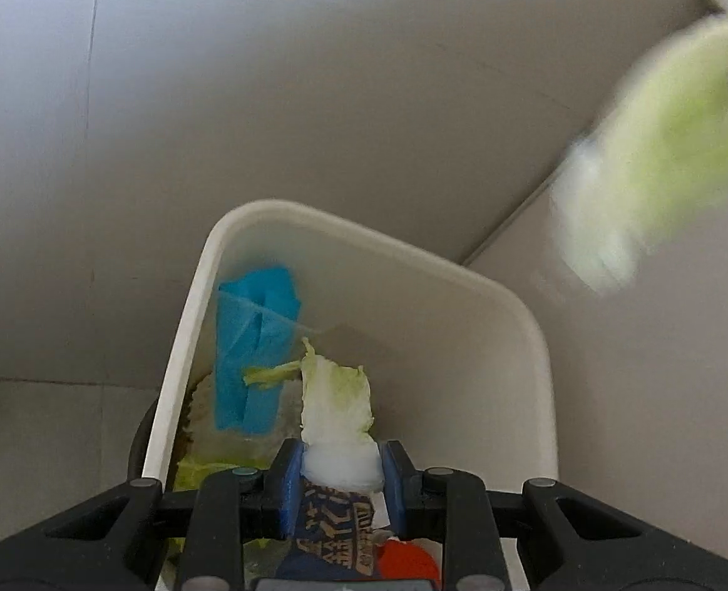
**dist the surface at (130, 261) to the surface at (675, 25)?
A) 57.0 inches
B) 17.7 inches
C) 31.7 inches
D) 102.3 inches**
B

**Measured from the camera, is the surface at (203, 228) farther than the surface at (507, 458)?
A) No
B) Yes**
B

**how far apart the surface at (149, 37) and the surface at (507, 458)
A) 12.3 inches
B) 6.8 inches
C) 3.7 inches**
A

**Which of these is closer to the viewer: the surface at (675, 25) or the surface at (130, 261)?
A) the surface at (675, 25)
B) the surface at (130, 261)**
A

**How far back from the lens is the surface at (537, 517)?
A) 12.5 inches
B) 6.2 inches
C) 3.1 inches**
C

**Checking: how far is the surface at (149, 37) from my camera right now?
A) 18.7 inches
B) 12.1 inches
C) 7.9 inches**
C

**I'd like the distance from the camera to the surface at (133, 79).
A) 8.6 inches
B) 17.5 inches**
A

